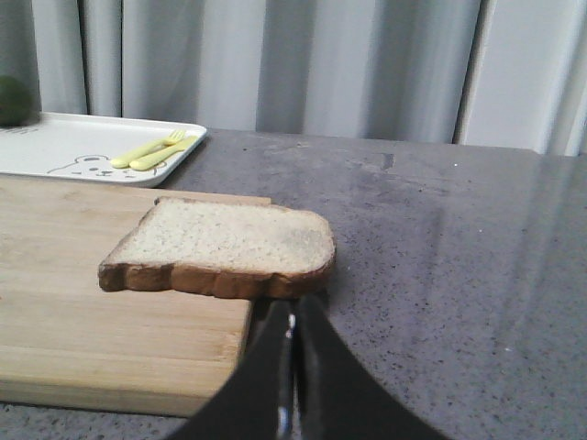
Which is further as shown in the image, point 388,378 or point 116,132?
point 116,132

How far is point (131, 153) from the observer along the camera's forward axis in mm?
534

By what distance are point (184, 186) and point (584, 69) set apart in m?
0.603

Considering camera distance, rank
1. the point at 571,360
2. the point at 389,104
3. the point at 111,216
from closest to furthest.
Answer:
the point at 571,360
the point at 111,216
the point at 389,104

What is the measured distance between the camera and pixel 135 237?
0.960 feet

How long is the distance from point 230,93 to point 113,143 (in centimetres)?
23.3

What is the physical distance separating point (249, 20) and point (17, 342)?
60.5cm

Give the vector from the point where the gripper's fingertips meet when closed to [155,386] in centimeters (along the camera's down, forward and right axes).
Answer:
(4.6, 8.5, -6.3)

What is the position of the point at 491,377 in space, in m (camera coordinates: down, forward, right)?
(0.090, 0.244, 0.107)

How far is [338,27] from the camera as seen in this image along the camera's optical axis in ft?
2.307

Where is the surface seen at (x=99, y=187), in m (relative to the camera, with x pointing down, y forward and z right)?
(-0.020, 0.413, -0.174)

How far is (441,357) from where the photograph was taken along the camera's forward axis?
0.838 feet

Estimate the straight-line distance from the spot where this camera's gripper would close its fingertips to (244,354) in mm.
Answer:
134

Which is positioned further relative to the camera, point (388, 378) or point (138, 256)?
point (138, 256)

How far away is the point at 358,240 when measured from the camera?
15.27 inches

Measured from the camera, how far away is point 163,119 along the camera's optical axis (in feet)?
2.575

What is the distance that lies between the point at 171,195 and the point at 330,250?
17.9 centimetres

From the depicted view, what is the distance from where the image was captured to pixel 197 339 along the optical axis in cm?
23.1

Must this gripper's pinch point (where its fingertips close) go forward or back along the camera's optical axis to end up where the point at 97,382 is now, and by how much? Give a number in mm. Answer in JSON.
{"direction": "forward", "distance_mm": 85}

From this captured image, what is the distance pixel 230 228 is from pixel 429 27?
542mm

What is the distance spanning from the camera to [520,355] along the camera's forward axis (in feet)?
0.860

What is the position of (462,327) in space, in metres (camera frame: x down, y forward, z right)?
(0.073, 0.282, 0.107)

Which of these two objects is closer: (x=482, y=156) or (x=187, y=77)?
(x=482, y=156)

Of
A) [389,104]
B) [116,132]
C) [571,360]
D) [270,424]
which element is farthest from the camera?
[389,104]

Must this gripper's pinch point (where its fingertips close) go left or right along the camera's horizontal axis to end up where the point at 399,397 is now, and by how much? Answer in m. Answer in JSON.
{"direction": "right", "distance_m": 0.051}

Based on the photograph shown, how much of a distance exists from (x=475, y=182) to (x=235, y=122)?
1.319 ft

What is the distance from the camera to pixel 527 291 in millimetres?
328
